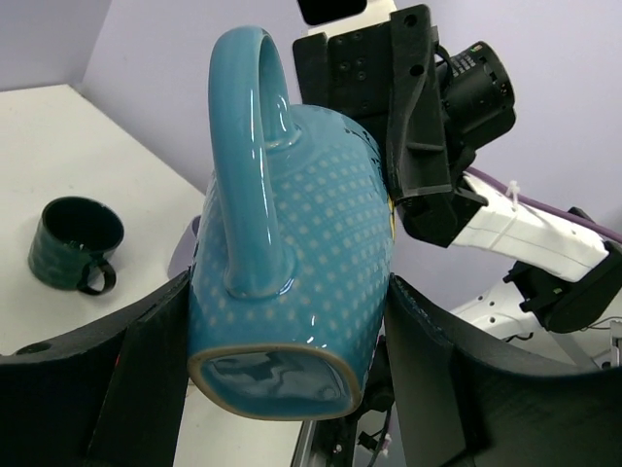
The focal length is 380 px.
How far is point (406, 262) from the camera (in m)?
0.81
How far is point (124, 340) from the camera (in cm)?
8.4
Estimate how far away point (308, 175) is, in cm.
12.4
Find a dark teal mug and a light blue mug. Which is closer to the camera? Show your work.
Dark teal mug: at (79, 235), depth ~ 49.6 cm
Light blue mug: at (290, 268), depth ~ 10.8 cm
Compare the depths: 10.8 < 49.6
Closer: light blue mug
